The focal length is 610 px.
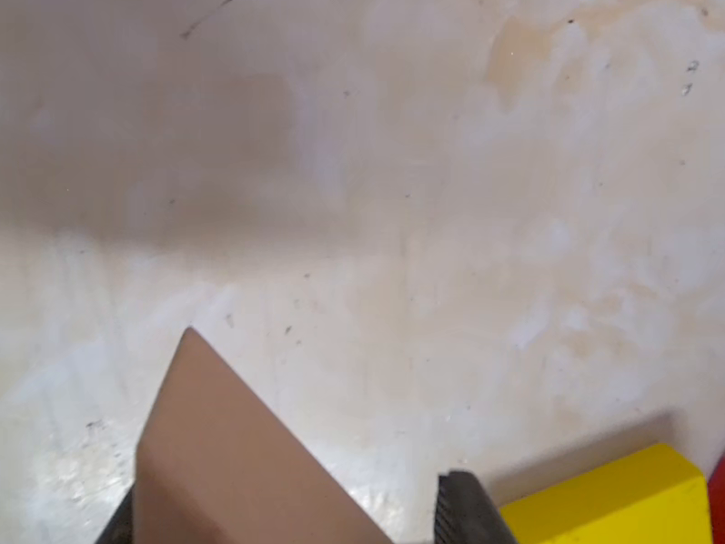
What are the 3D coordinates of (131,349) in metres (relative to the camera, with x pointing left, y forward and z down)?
(0.053, 0.138, 0.016)

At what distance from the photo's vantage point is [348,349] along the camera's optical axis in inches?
6.12

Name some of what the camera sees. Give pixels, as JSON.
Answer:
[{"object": "tan triangle", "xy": [246, 543]}]

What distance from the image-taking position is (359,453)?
165 mm

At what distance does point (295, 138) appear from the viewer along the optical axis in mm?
136

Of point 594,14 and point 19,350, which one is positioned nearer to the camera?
point 19,350

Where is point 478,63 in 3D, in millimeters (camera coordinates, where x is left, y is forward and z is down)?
(-27, 145, -47)

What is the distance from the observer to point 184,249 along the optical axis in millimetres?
135

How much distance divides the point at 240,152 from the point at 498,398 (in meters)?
0.093

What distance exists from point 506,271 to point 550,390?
3.6 centimetres

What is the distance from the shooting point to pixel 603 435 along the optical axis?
0.618 ft

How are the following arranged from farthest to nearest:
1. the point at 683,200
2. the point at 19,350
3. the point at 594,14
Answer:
the point at 683,200, the point at 594,14, the point at 19,350

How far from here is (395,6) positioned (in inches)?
5.30

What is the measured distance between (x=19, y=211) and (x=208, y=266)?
0.138ft

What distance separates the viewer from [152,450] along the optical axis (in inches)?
2.81

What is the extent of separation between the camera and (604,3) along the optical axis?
0.496 ft

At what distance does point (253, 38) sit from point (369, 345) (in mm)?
75

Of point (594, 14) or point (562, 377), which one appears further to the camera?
point (562, 377)
